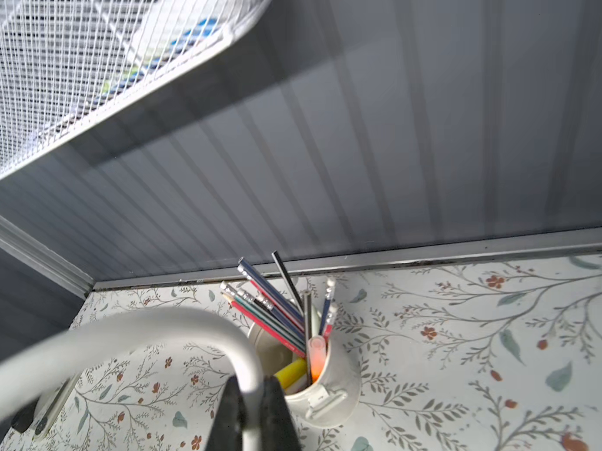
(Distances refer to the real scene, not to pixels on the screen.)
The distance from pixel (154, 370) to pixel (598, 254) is 60.7 cm.
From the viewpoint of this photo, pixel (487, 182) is 35.5 cm away.
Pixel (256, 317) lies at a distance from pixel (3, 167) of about 29.5 cm.
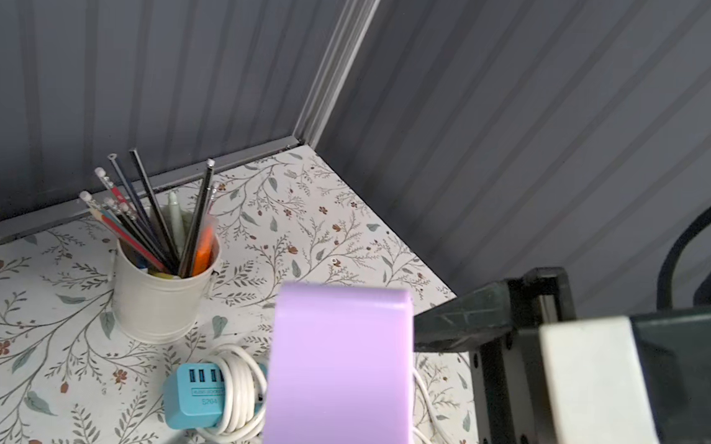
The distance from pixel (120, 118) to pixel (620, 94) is 63.9 cm.
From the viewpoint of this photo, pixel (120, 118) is 52.3 cm away.
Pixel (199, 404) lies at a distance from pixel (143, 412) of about 7.9 cm.
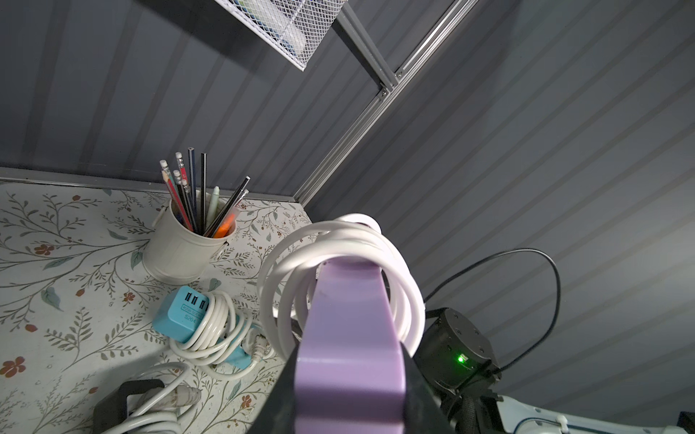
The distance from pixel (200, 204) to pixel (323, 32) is 30.6 cm.
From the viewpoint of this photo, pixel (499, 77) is 58.5 cm away.
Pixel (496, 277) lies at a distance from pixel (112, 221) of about 76.7 cm.
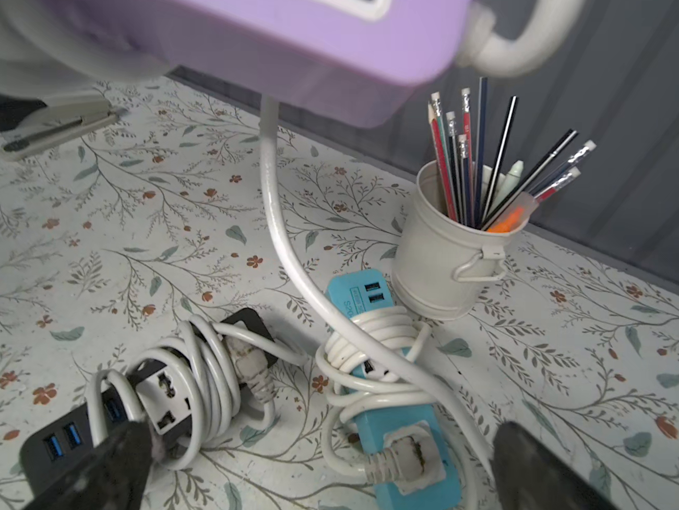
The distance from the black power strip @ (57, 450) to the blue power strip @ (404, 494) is 20.5 cm.
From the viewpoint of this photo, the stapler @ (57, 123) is 46.5 cm away.
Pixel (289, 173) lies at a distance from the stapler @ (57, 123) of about 32.9 cm.
